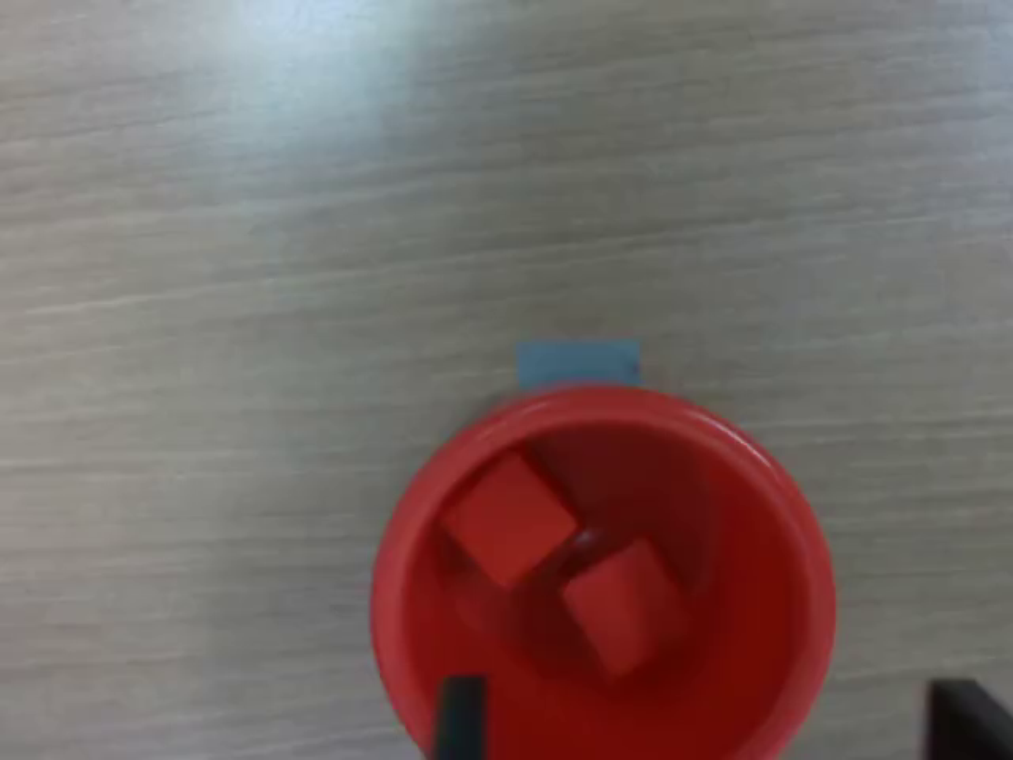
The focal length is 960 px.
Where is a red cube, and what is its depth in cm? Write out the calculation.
Location: (508, 521)
Edges: (475, 484), (543, 559)
Span in pixels = √((543 − 475)² + (559 − 484)²) = 101 px
True span ≈ 2.7 cm
Distance from the camera = focal length × true span / span in pixels = 960 × 2.7 / 101 = 25.7 cm
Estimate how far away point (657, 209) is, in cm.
26.1
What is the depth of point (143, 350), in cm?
26.6
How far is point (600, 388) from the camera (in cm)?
20.3
